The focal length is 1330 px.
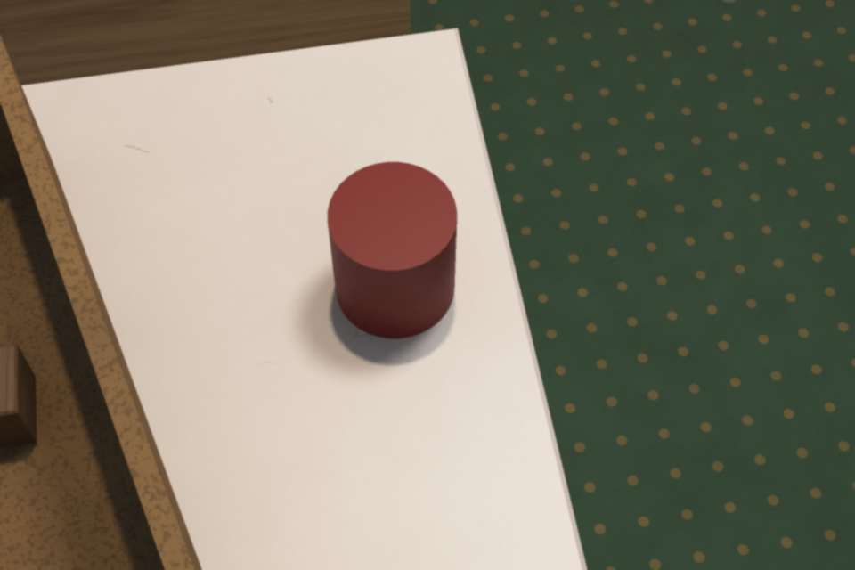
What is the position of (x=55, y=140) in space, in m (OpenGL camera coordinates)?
(-0.150, 0.058, -0.537)

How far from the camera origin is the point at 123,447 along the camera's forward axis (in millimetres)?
388

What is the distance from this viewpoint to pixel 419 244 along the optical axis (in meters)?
0.454

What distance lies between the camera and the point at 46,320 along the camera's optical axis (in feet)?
1.613

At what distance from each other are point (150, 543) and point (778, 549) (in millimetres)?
955

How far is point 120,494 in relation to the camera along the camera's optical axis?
17.99 inches

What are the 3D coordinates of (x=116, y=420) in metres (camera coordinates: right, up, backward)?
(-0.092, -0.040, -0.392)

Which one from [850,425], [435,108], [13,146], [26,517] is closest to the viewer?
[26,517]

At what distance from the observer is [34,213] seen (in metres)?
0.516

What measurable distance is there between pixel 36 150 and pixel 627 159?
1137mm

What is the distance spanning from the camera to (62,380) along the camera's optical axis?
479 millimetres

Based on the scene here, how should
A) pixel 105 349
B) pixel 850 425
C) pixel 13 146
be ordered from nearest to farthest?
pixel 105 349 < pixel 13 146 < pixel 850 425

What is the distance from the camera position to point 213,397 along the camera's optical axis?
0.479 metres

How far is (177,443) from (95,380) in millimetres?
39

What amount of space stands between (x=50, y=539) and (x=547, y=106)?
1.176 metres

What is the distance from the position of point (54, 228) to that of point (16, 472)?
0.093m

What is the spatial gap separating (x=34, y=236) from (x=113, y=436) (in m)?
0.093

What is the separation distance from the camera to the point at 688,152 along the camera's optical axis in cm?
152.1

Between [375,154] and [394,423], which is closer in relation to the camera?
[394,423]

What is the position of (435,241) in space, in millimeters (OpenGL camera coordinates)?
(3, 15, -455)

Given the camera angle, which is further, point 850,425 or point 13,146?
point 850,425

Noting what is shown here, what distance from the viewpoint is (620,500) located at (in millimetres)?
1308

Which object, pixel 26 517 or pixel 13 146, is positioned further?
pixel 13 146
